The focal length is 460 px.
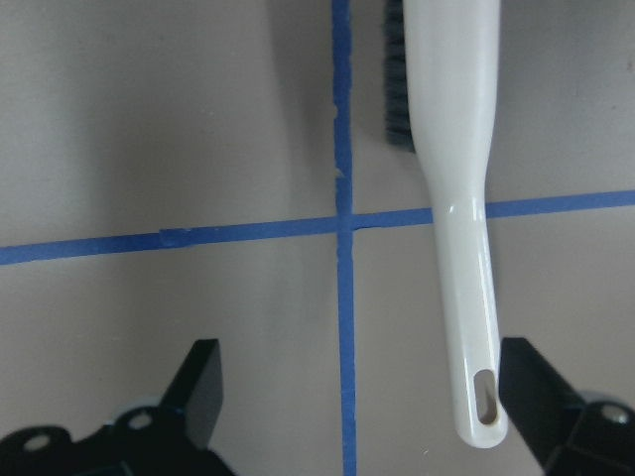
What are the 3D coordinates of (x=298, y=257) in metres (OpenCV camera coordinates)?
(-0.016, 0.012, 0.272)

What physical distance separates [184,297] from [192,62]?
130 mm

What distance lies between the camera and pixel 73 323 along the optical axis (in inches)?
10.57

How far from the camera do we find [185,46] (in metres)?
0.22

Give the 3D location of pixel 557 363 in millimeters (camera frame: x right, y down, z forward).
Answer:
(164, 90, 328)

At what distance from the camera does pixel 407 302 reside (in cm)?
29.4

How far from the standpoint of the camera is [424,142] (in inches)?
7.98

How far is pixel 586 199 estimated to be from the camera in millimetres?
284

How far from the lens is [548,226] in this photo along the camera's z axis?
287mm

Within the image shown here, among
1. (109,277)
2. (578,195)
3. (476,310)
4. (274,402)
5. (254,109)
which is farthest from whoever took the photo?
(274,402)

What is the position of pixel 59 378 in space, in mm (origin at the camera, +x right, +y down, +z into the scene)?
(-161, 86, 280)

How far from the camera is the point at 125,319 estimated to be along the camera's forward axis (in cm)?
27.2

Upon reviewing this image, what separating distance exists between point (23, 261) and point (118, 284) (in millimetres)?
50

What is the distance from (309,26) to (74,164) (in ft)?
0.45

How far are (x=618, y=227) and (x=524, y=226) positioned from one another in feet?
0.21

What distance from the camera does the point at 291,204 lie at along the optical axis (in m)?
0.26

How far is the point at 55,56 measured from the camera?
21.7 centimetres

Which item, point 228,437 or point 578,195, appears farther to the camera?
point 228,437

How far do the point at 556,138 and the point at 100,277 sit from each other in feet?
0.89

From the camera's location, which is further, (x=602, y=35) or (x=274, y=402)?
(x=274, y=402)

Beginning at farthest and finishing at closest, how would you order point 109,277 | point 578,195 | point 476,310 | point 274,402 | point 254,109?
point 274,402 → point 578,195 → point 109,277 → point 254,109 → point 476,310

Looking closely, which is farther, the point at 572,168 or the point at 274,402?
the point at 274,402

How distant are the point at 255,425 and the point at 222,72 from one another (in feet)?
0.74
